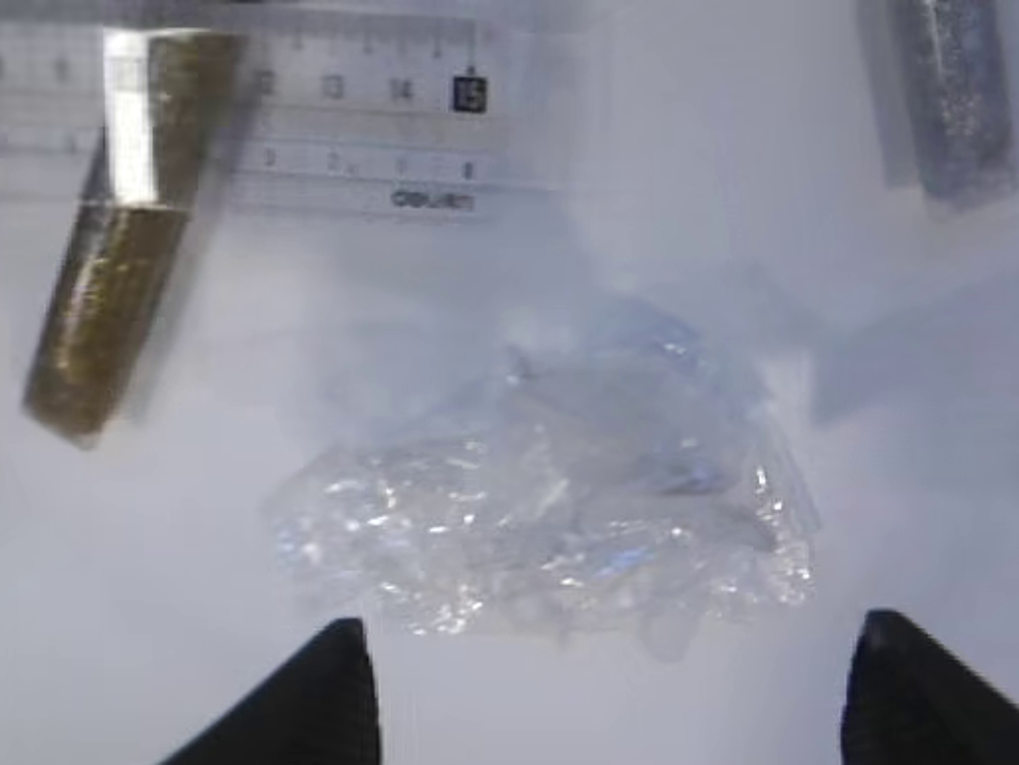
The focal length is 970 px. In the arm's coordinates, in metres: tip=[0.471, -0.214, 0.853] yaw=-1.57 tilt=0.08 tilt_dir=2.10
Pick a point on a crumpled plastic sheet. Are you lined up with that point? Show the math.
Crumpled plastic sheet: at (552, 506)
Spot straight below the gripper: (622, 429)
Error right in the picture: about -0.012 m
Error up in the picture: about -0.016 m
Picture right, in the arm's axes = (cos(yaw), sin(yaw)) = (cos(-1.57), sin(-1.57)) = (0.001, -1.000)
Picture up, in the arm's axes = (-sin(yaw), cos(yaw)) = (1.000, 0.001)
Move = error right * picture right + error up * picture up = -0.012 * (0.001, -1.000) + (-0.016) * (1.000, 0.001) = (-0.016, 0.012) m
New position = tip + move = (0.471, -0.214) + (-0.016, 0.012) = (0.455, -0.202) m
Length of the move = sqrt((-0.016)^2 + 0.012^2) = 0.02000 m
Lined up (within 0.02 m)? 0.02000 >= 0.02, so no
